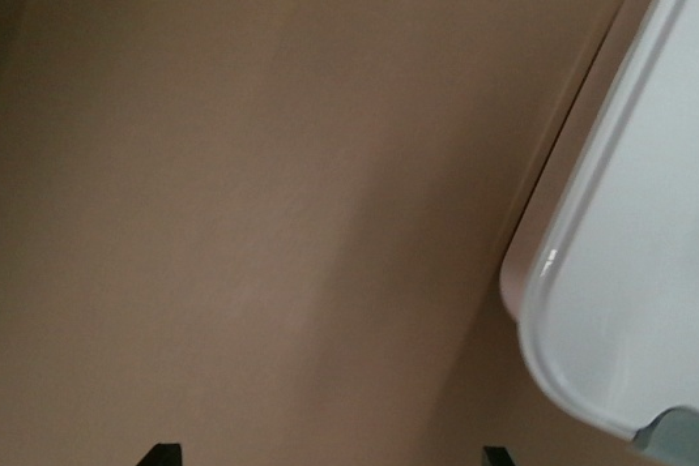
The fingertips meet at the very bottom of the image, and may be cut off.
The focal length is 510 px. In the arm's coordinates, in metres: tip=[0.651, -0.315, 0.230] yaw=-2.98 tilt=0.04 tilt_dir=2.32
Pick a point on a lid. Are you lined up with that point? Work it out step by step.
Lid: at (651, 307)
Going straight down, the gripper lands at: (346, 312)
Gap right in the picture: about 0.156 m
Gap up in the picture: about 0.028 m
Picture right, in the arm's axes = (cos(yaw), sin(yaw)) = (cos(-2.98), sin(-2.98)) = (-0.987, -0.161)
Picture up, in the arm's axes = (-sin(yaw), cos(yaw)) = (0.161, -0.987)
Move = gap right * picture right + gap up * picture up = 0.156 * (-0.987, -0.161) + 0.028 * (0.161, -0.987) = (-0.149, -0.053) m
New position = tip + move = (0.651, -0.315) + (-0.149, -0.053) = (0.502, -0.368) m
Distance to move = sqrt((-0.149)^2 + (-0.053)^2) = 0.158 m
Lined up (within 0.02 m)? 0.158 >= 0.02, so no
